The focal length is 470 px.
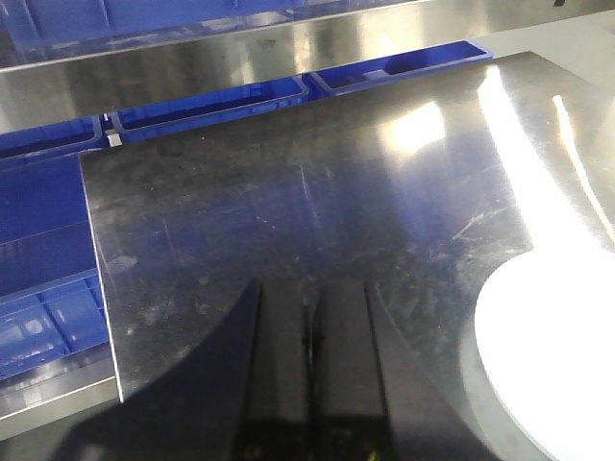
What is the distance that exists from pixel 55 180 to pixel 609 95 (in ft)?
3.009

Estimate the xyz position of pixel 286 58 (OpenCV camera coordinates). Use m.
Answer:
(-0.009, -0.160, 0.499)

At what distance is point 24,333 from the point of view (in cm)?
70.7

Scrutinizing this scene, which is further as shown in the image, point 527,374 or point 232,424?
point 527,374

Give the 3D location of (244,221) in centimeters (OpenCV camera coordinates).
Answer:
(-4.5, 1.0, 42.1)

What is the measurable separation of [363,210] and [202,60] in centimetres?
20.9

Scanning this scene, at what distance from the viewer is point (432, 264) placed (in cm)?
37.8

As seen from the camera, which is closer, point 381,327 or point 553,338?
point 381,327

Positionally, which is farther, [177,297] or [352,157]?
[352,157]

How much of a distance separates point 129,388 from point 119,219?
0.540ft

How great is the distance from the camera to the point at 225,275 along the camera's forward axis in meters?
0.374

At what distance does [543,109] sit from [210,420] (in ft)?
1.934

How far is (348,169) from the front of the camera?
0.476m

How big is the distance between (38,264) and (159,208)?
49.4cm

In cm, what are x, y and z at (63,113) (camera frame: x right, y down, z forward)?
(-20.3, -8.5, 42.1)

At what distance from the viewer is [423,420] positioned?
0.068 meters

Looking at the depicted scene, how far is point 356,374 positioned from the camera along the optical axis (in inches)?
3.12

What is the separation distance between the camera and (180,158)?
490 millimetres

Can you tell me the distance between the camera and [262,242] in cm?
40.1

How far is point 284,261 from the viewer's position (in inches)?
15.14

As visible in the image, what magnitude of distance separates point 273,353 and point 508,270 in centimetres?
31.6

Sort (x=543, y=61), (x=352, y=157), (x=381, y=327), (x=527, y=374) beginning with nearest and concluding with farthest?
1. (x=381, y=327)
2. (x=527, y=374)
3. (x=352, y=157)
4. (x=543, y=61)

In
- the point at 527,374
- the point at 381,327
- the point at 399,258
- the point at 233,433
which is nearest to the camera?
the point at 233,433
